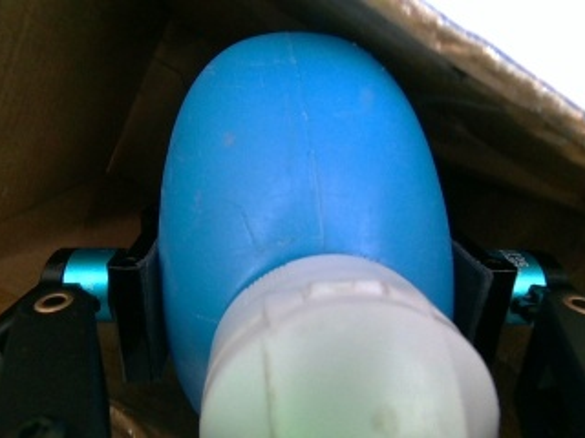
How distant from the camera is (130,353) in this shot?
0.084 meters

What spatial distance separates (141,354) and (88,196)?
12.7cm

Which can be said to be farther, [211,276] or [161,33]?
[161,33]

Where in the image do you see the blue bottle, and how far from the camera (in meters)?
(300, 183), 0.077 meters

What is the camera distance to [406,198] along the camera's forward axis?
83mm

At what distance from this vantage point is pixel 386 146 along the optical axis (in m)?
0.083

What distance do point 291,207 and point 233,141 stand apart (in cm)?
1.9

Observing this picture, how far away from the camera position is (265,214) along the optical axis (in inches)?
3.01

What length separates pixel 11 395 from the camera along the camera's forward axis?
0.173 ft

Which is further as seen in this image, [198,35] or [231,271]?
[198,35]

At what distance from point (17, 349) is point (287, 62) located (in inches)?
2.94

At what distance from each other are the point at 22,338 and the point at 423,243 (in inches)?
2.99

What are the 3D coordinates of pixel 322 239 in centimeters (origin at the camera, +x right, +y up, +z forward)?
(0.5, -0.4, 7.6)

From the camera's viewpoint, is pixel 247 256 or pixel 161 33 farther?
pixel 161 33

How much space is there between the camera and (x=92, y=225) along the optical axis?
0.167m

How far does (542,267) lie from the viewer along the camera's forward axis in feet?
0.307

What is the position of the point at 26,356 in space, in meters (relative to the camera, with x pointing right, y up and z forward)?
(-0.042, -0.022, 0.059)

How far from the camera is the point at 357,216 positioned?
78 mm
